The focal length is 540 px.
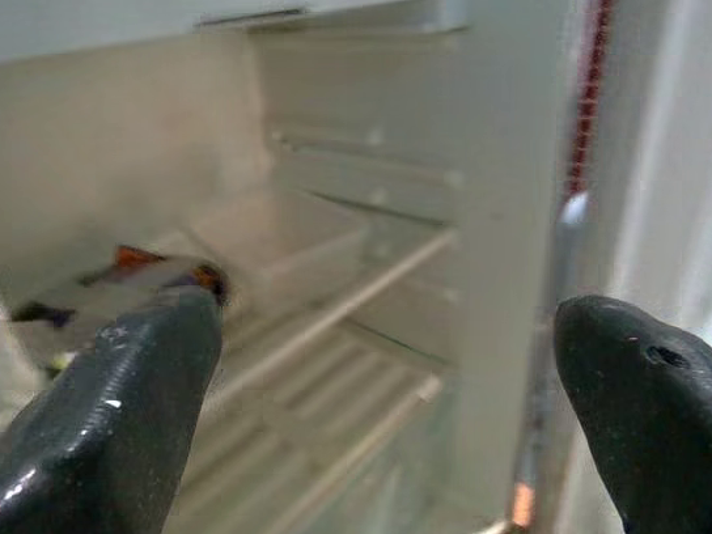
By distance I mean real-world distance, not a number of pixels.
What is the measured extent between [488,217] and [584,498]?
0.316 metres

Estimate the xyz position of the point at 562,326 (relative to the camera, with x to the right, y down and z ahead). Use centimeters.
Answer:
(4.0, 1.2, 10.1)

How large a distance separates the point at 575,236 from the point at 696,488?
1.419ft

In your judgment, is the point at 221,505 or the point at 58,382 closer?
the point at 58,382

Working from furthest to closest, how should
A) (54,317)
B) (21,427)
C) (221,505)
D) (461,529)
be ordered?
(461,529), (221,505), (54,317), (21,427)

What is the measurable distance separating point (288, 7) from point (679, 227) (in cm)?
28.7

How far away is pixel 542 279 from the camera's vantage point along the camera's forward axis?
0.500m

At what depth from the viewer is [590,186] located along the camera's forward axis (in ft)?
1.422

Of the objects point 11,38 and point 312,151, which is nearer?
point 11,38

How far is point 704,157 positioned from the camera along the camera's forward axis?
327 millimetres

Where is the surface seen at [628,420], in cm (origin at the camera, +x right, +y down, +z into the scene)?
(4.0, 2.3, 7.6)

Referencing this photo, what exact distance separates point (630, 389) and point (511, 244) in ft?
1.449

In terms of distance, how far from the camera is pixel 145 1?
0.770ft

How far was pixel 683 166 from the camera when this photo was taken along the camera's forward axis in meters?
0.349

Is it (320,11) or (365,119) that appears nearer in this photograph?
(320,11)

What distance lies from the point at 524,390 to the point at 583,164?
261mm

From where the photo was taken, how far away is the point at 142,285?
410mm

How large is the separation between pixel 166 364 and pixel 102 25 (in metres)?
0.206

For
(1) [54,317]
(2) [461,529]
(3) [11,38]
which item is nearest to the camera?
(3) [11,38]

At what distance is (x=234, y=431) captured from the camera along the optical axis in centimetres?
52.3

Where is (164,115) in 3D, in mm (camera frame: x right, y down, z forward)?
(-193, -152, 536)

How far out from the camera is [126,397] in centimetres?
6.4

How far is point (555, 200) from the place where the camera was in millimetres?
460
